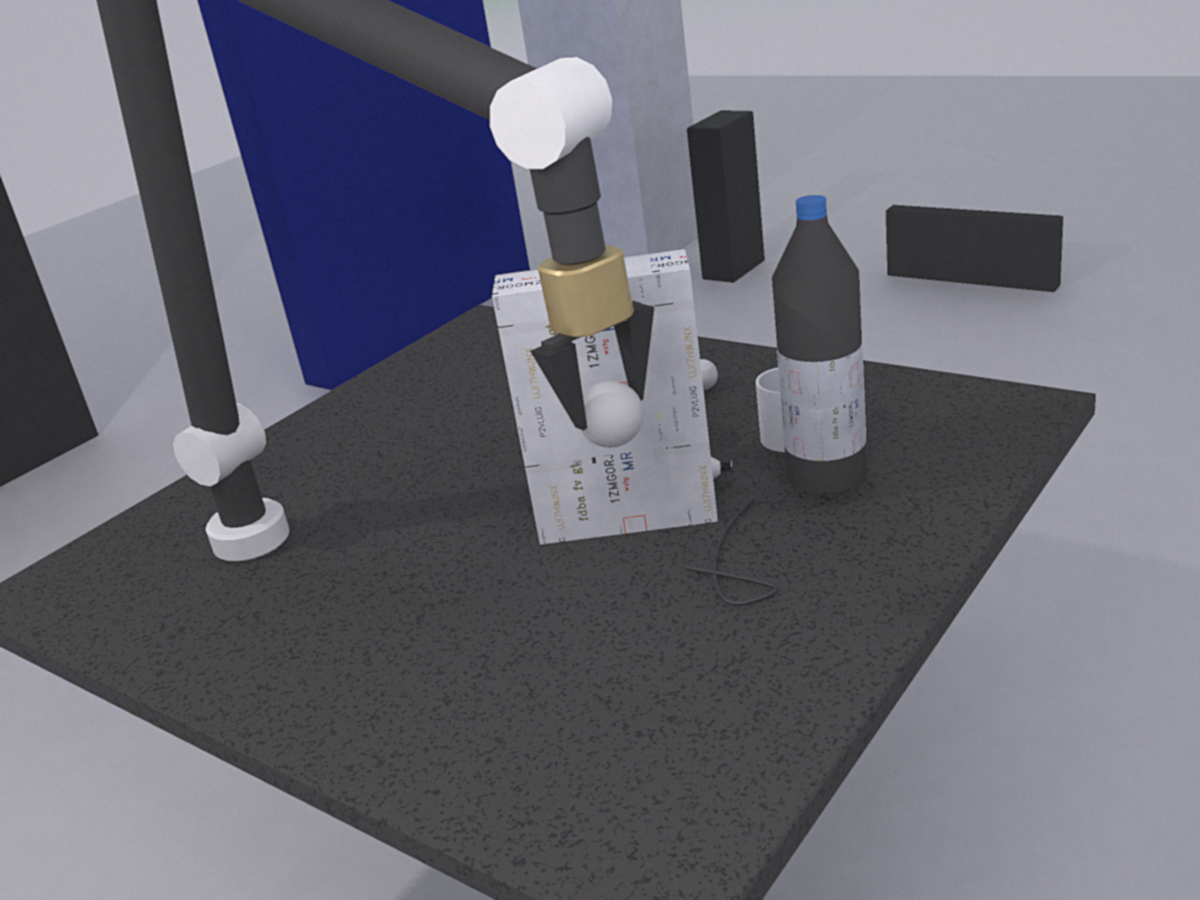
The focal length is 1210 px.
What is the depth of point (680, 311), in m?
1.164
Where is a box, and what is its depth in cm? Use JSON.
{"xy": [666, 440], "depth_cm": 123.0}
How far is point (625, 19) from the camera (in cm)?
349.2
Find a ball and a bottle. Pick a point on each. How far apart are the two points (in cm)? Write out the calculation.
Ball: at (612, 414), depth ≈ 99.7 cm
Bottle: at (820, 355), depth ≈ 122.1 cm
Gap across the image ≈ 22.3 cm
Depth gap = 122.1 - 99.7 = 22.4 cm
Straight-line distance = sqrt(gap across the image^2 + depth gap^2) = sqrt(22.3^2 + 22.4^2) = 31.6 cm
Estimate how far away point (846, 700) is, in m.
1.006
